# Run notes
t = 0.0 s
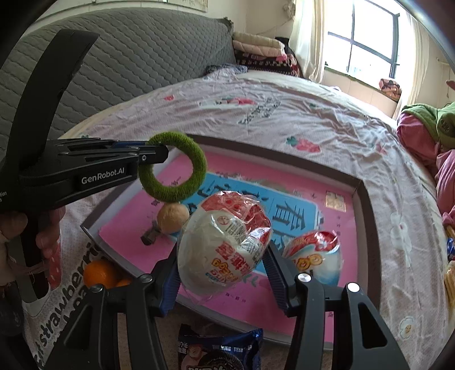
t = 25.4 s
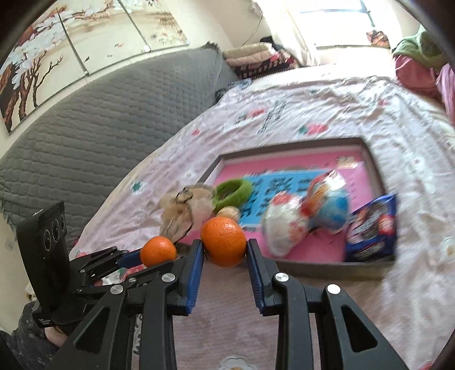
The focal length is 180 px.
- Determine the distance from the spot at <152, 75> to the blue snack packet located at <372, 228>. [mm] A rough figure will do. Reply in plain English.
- Going straight from the spot at <152, 75> to the blue snack packet located at <372, 228> covers 1209 mm.
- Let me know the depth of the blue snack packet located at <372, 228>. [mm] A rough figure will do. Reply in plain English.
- The depth of the blue snack packet located at <372, 228> is 108 mm.
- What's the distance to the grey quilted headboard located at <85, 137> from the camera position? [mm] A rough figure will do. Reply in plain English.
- The estimated depth of the grey quilted headboard located at <85, 137> from the camera is 551 mm.
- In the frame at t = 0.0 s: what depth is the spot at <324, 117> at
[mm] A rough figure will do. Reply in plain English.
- The range from the camera to the spot at <324, 117> is 437 mm.
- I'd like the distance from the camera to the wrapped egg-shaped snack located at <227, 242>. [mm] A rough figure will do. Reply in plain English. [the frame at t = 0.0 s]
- The camera is separated from the wrapped egg-shaped snack located at <227, 242> by 83 mm.
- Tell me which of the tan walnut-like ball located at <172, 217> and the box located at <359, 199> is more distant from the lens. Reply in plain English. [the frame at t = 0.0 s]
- Of the pair the tan walnut-like ball located at <172, 217> and the box located at <359, 199>, the one farther out is the box.
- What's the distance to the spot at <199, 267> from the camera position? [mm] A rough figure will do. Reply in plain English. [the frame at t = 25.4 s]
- The distance from the camera to the spot at <199, 267> is 100 mm.
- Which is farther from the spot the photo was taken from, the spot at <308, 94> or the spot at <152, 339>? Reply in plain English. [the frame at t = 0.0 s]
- Ranking the spot at <308, 94> and the spot at <152, 339> by depth, the farther comes out as the spot at <308, 94>.
